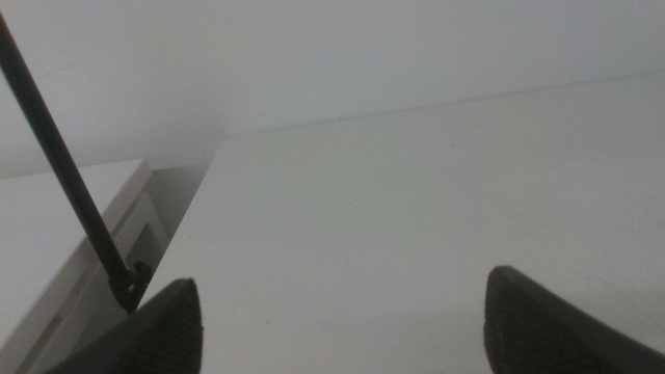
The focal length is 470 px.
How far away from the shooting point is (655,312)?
0.299 metres

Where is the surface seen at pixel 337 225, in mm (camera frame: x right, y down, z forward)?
(5, 38, 457)

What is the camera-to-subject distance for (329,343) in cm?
33.2

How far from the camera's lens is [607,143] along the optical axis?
48.5 cm

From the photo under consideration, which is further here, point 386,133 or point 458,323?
point 386,133

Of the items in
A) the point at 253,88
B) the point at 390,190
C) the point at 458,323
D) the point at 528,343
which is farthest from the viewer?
the point at 253,88

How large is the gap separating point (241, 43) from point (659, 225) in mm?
495

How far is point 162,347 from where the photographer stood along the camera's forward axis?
94 mm

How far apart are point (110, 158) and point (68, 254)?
26.8cm

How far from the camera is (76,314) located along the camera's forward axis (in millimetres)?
456

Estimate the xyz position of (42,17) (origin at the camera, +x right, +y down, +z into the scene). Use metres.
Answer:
(-0.368, -0.216, 0.598)

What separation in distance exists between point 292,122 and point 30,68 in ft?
1.171

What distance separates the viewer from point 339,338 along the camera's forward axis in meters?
0.334

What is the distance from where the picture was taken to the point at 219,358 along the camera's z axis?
34.1cm

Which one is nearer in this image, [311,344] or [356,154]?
[311,344]

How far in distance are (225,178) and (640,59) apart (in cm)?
55.9

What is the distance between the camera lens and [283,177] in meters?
0.566

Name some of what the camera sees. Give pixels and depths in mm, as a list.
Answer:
- thin black rod (62,171): 404 mm
